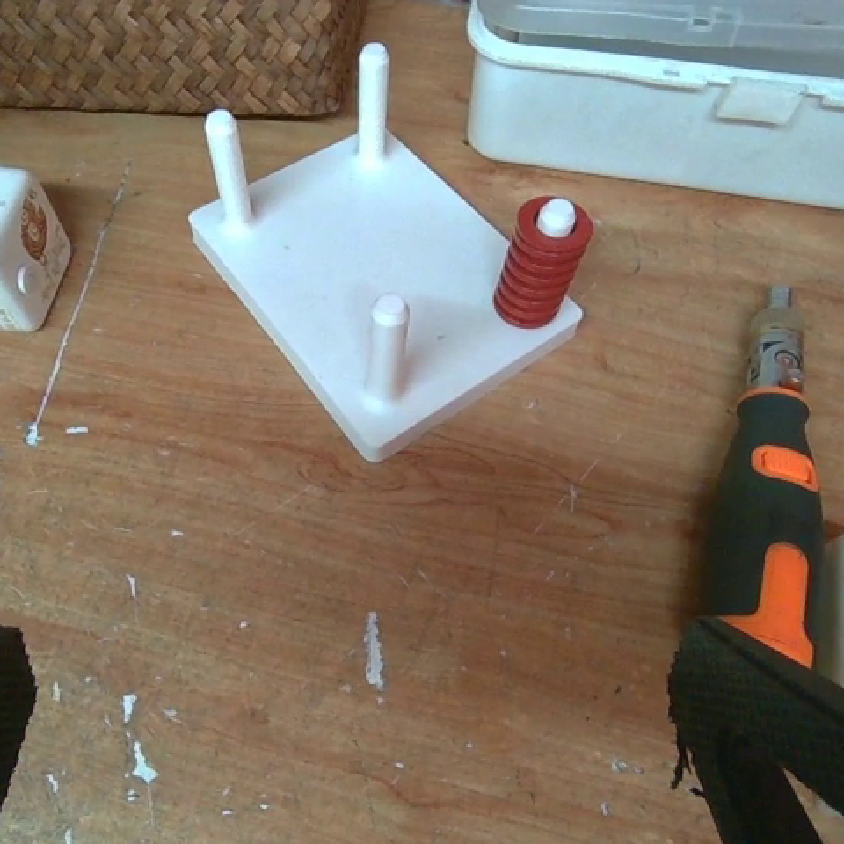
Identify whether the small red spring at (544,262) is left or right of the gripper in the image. Right, no doubt.
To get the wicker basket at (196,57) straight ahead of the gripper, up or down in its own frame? The gripper should go up.
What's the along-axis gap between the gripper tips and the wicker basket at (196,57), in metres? Close to 0.325 metres.
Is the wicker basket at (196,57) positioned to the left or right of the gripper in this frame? Left, as far as I can tell.
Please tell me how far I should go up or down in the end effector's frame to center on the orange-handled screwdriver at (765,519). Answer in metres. Move 0.068 metres down.
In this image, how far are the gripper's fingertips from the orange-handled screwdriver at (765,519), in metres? Approximately 0.208 metres.
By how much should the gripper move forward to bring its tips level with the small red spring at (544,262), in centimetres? Still 19.9 centimetres.
